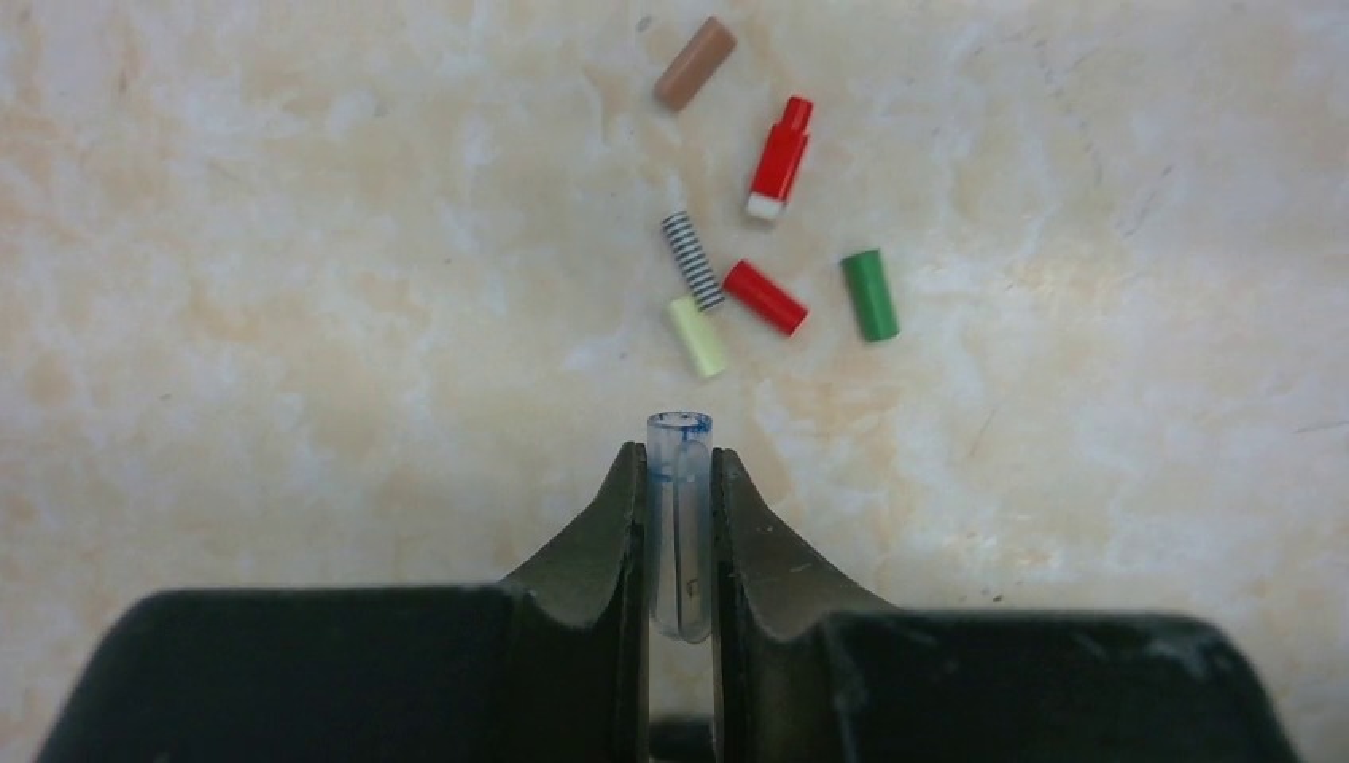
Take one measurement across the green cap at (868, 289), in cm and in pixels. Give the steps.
Actual size ≈ 3.0 cm
Endpoints: (859, 252), (881, 339)
Size in pixels = √((881 − 859)² + (339 − 252)²) = 90 px
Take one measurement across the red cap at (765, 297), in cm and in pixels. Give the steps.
Actual size ≈ 3.0 cm
Endpoints: (731, 272), (800, 323)
Size in pixels = √((800 − 731)² + (323 − 272)²) = 86 px
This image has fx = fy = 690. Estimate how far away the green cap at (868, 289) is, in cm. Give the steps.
Depth = focal length × actual size ÷ size in pixels = 690 × 3.0 ÷ 90 = 23.0 cm
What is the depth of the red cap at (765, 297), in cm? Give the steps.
Depth = focal length × actual size ÷ size in pixels = 690 × 3.0 ÷ 86 = 24.1 cm
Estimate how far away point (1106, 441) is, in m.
0.231
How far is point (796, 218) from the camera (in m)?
0.240
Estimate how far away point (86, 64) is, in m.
0.292
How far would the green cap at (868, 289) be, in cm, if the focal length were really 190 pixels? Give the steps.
Depth = focal length × actual size ÷ size in pixels = 190 × 3.0 ÷ 90 = 6.3 cm
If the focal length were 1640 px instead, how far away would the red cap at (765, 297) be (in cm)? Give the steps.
Depth = focal length × actual size ÷ size in pixels = 1640 × 3.0 ÷ 86 = 57.2 cm
